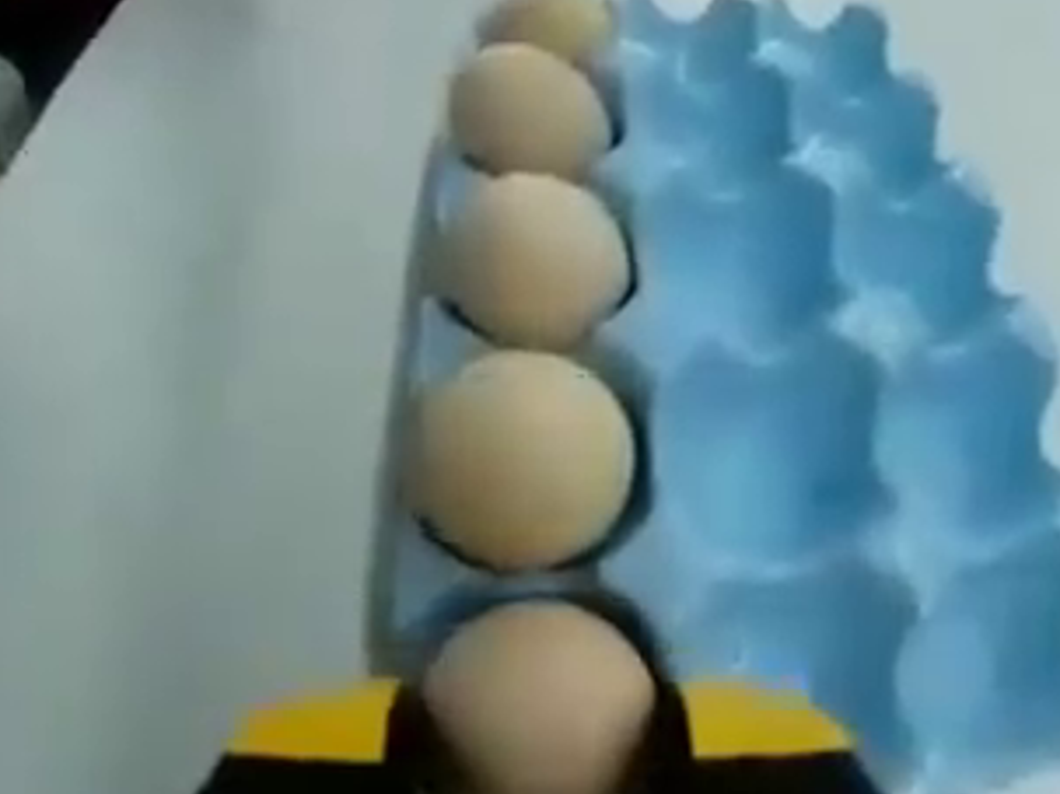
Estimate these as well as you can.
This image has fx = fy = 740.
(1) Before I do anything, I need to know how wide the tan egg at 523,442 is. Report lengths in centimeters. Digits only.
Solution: 4
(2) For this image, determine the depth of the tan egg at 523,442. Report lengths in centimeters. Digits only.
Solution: 12
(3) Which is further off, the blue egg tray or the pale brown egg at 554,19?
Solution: pale brown egg
